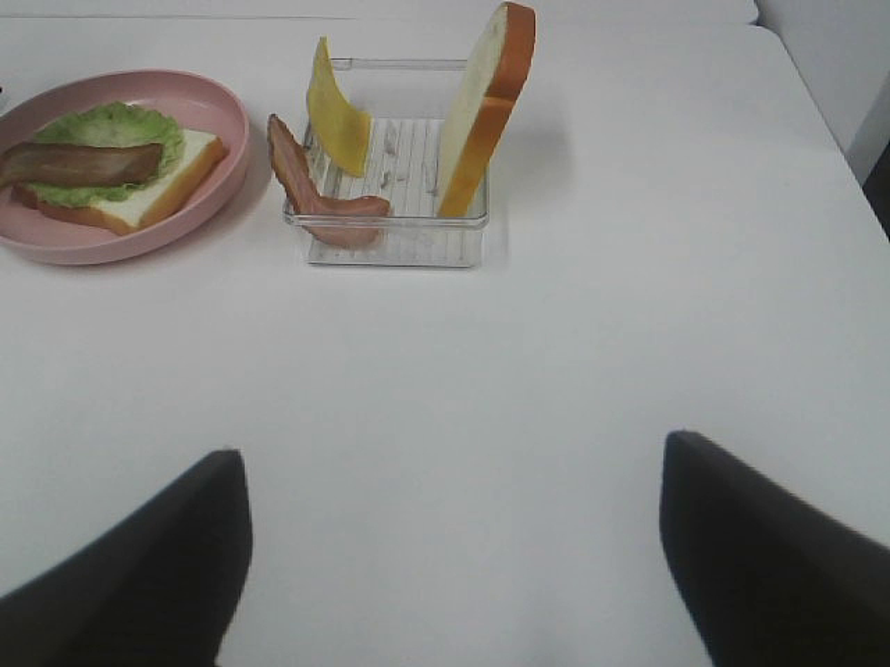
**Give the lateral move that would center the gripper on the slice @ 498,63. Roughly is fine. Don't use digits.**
Right thirty-nine millimetres

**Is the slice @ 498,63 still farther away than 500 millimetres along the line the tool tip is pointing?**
No

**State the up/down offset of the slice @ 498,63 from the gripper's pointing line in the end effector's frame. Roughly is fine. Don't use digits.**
Up sixty millimetres

